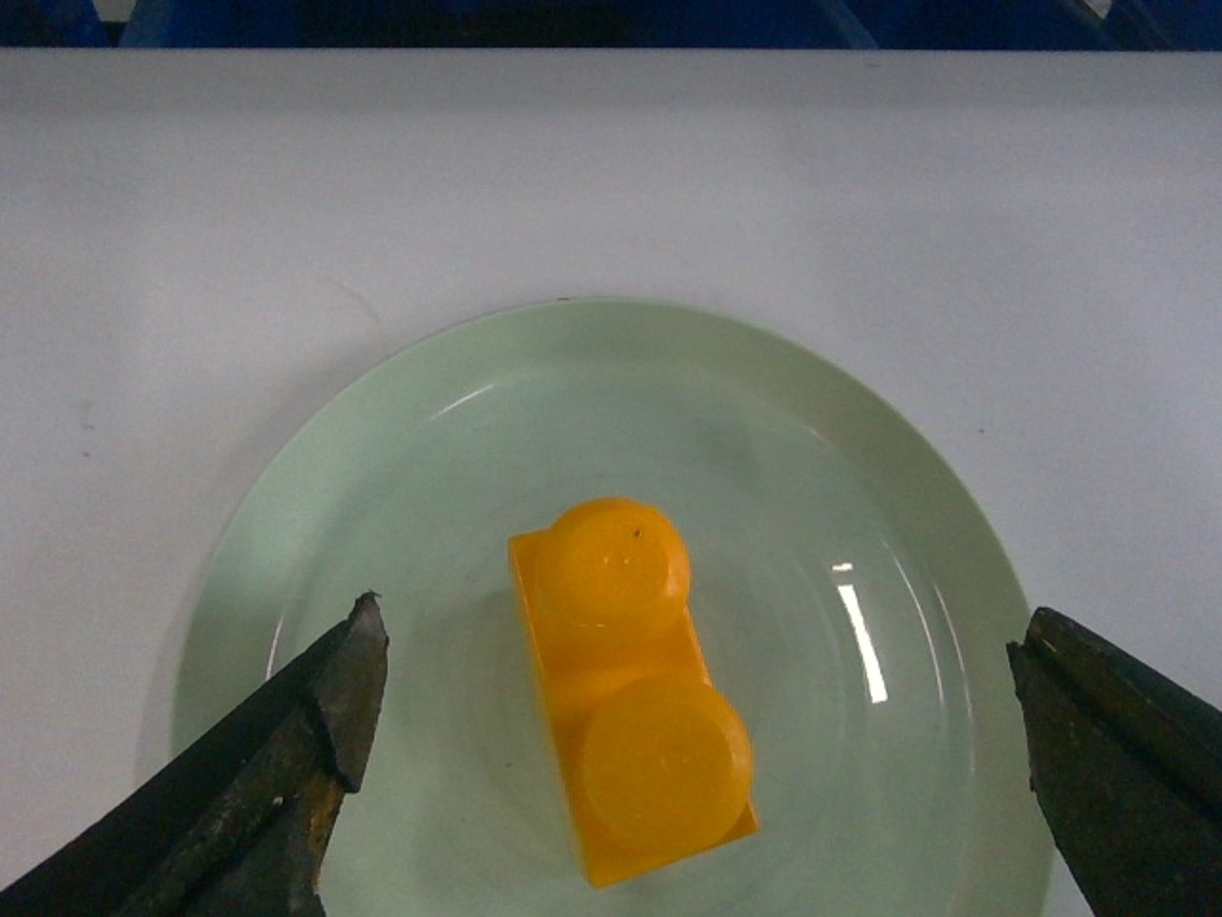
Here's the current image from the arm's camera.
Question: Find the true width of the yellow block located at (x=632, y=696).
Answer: Looks like 2.8 centimeters.

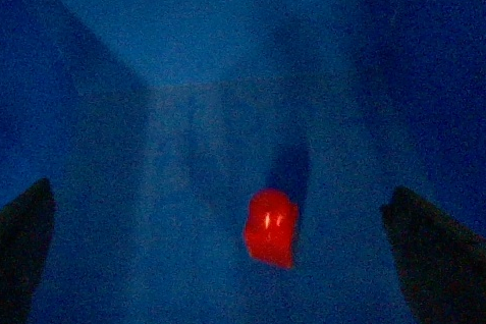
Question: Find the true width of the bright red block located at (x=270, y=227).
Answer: Looks like 3.3 centimeters.

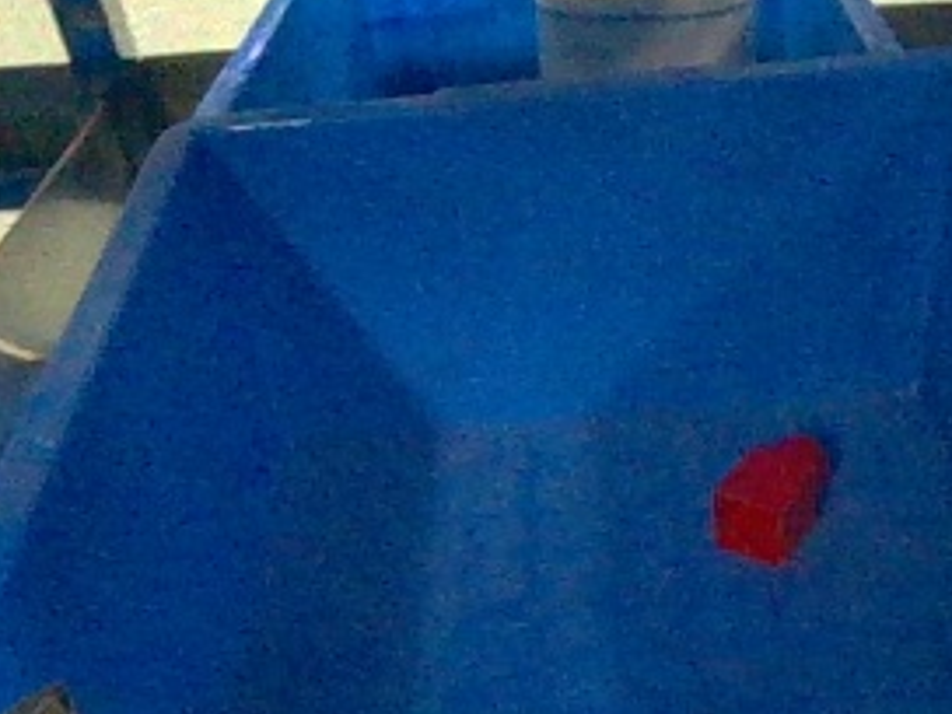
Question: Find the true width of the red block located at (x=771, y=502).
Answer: Looks like 4.5 centimeters.

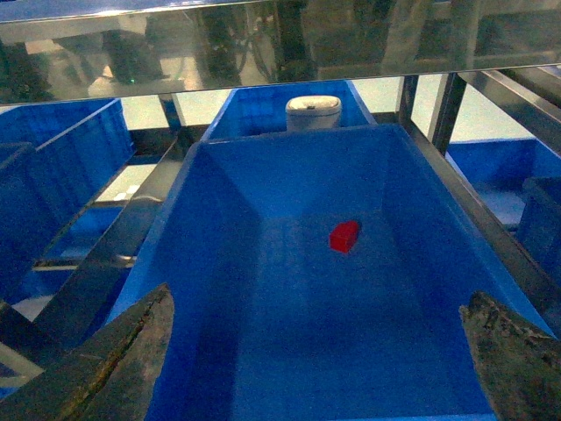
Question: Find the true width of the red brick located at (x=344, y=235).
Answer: Looks like 4.4 centimeters.

